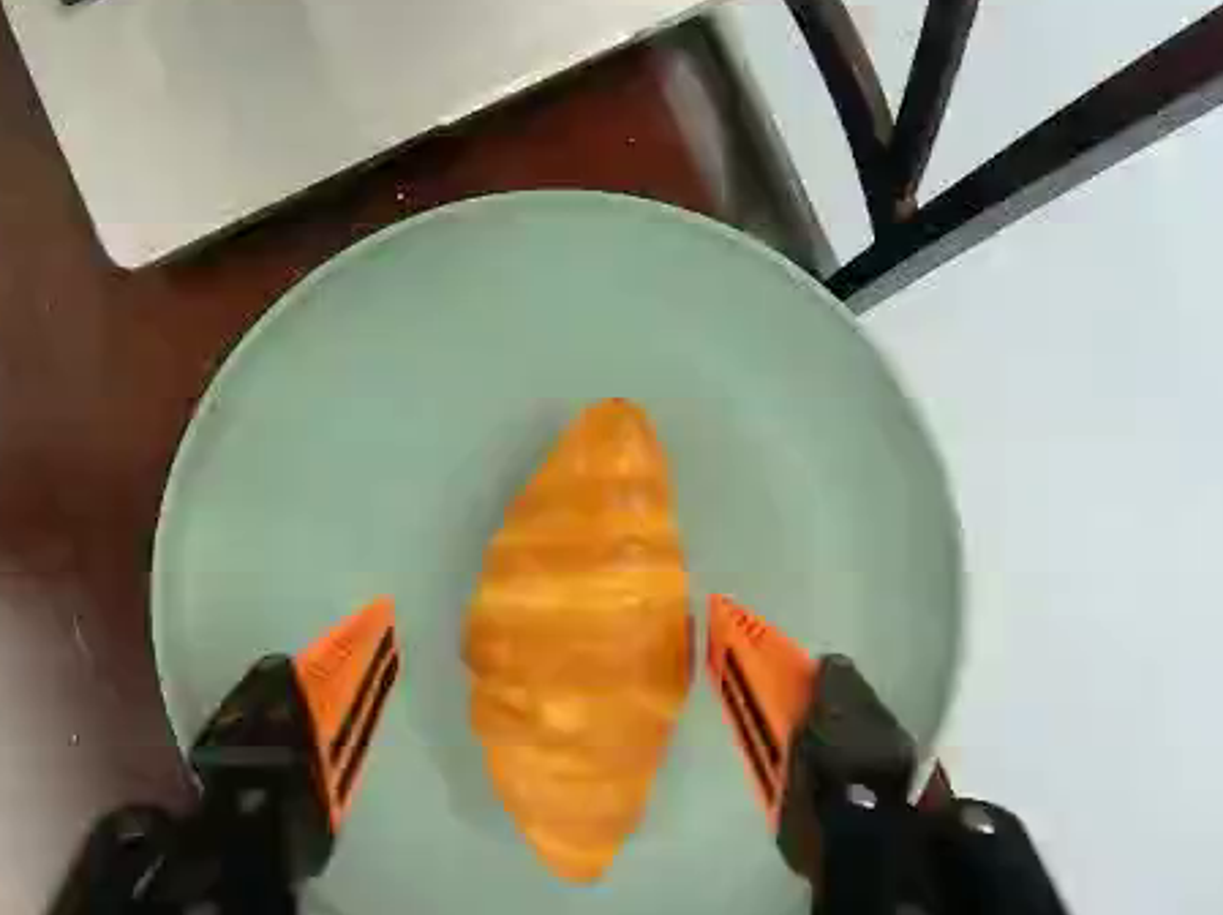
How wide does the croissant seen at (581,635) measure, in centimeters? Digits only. 6.4
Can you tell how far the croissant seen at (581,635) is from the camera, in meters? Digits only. 0.172
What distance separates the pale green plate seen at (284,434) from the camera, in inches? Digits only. 8.2
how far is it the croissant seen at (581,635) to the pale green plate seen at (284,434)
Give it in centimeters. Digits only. 11.6
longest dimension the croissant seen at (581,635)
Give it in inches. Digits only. 5.4
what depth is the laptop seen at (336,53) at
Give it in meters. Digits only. 0.210
